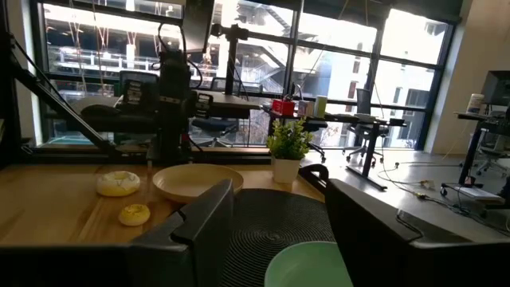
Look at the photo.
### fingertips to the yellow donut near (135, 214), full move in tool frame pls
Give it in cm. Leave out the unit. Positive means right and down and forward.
(-22.4, 21.2, 27.6)

